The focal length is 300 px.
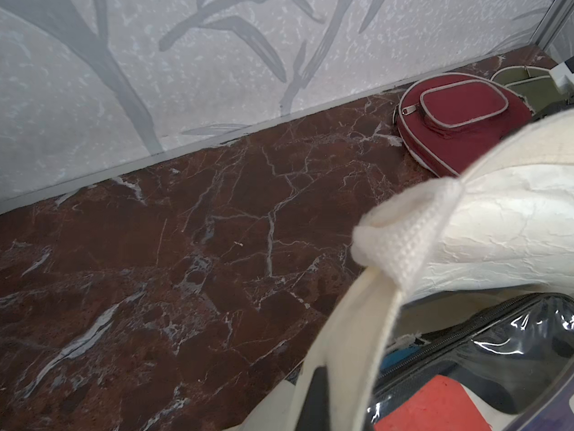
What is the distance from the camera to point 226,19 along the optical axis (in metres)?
0.379

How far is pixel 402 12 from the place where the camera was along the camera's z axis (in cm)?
45.1

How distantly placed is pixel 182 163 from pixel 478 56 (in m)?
0.621

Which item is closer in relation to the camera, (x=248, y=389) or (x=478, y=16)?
(x=248, y=389)

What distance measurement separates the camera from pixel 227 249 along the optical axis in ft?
1.280

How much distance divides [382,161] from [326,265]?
0.584 feet

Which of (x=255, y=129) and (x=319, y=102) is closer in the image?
(x=255, y=129)

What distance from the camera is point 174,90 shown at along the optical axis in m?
0.426

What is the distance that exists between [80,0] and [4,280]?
289 millimetres

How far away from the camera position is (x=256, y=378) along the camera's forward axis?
32.2cm

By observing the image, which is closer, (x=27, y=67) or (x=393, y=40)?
(x=27, y=67)

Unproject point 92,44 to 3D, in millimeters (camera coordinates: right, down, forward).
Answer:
(-200, -169, 356)

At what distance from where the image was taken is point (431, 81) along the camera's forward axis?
0.474 m

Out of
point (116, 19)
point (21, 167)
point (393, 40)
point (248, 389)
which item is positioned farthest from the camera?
point (393, 40)

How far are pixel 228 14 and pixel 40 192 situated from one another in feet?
1.045

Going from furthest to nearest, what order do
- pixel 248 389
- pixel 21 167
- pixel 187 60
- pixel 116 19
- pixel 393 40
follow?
pixel 393 40 → pixel 21 167 → pixel 187 60 → pixel 116 19 → pixel 248 389

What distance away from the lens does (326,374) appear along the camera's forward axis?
8.7 cm

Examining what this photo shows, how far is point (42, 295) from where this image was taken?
1.239ft

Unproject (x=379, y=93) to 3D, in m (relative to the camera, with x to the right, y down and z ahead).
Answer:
(0.166, -0.201, 0.514)

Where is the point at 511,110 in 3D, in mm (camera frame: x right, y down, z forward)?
(351, -154, 424)

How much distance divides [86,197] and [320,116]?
0.338 m

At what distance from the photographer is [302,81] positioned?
19.03 inches

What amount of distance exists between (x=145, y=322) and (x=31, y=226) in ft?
0.628
